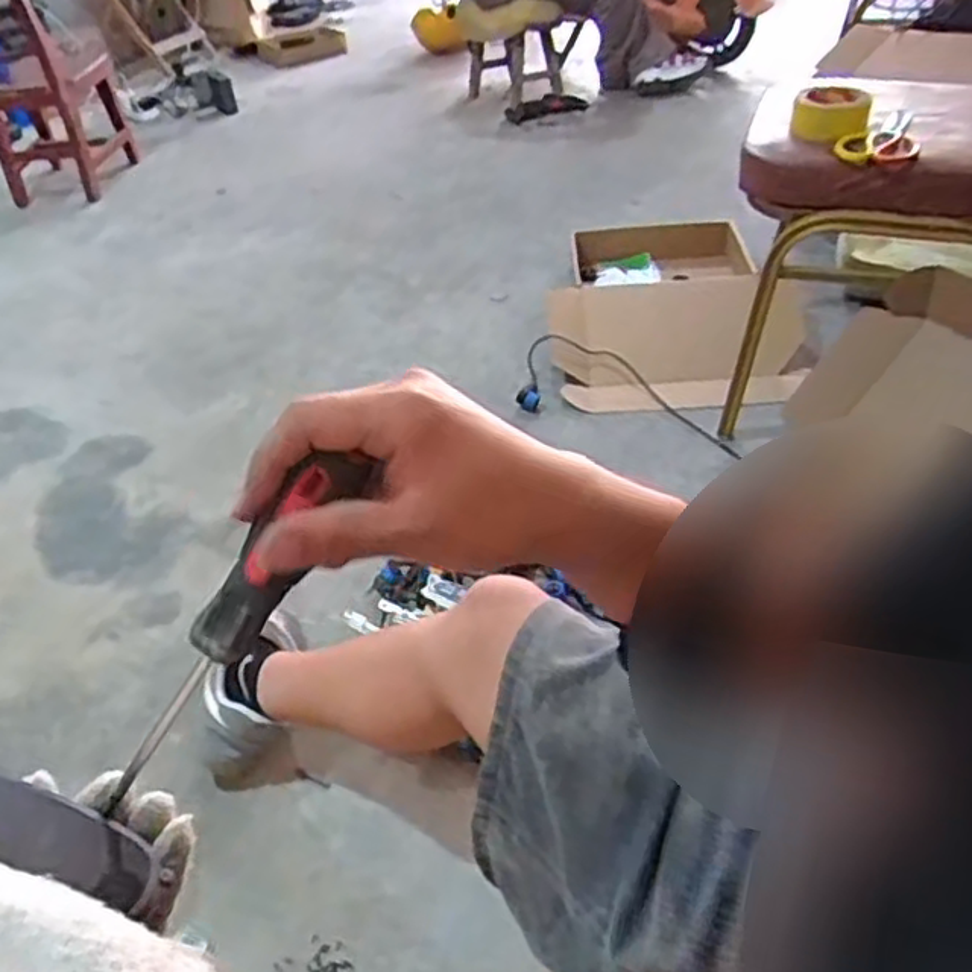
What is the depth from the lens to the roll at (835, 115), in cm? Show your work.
Edges: (791, 115), (870, 115)
Physical size across the view ~ 11.3 cm
Size in pixels = 870 - 791 = 79 px
Focal length ~ 850 px
Depth = focal length * physical size / size in pixels = 850 * 11.3 / 79 = 121.6 cm
